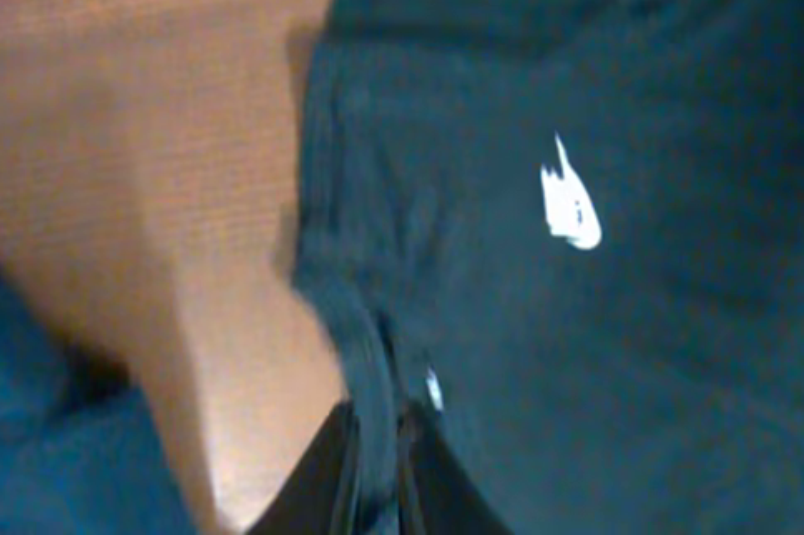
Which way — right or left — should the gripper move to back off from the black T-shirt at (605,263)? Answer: left
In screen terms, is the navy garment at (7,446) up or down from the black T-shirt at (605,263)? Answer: down
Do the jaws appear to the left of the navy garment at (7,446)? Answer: no
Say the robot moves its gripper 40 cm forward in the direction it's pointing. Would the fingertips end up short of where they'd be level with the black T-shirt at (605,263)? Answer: no
